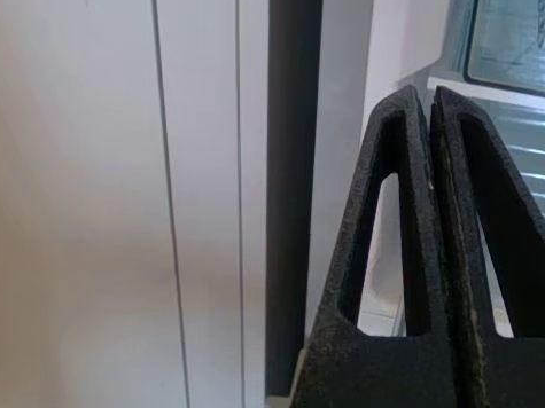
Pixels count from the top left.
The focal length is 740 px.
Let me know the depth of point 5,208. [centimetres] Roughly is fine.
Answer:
58 centimetres
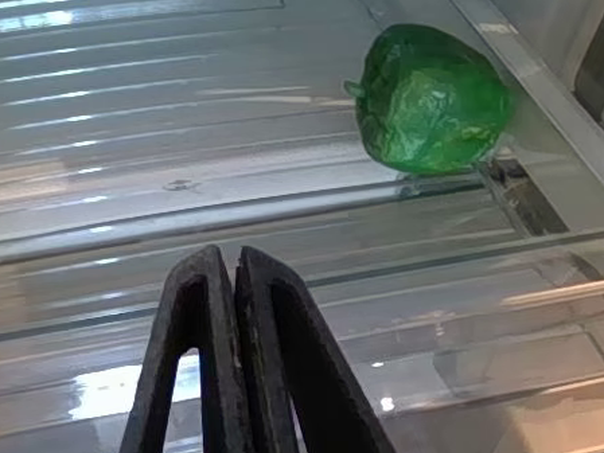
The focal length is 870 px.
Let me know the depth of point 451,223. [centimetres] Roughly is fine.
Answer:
55 centimetres
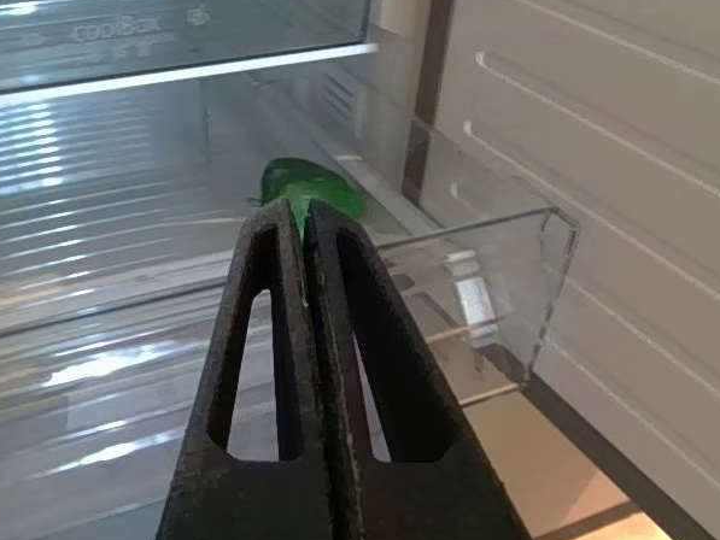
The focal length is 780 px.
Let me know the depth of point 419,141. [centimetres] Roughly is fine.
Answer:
65 centimetres
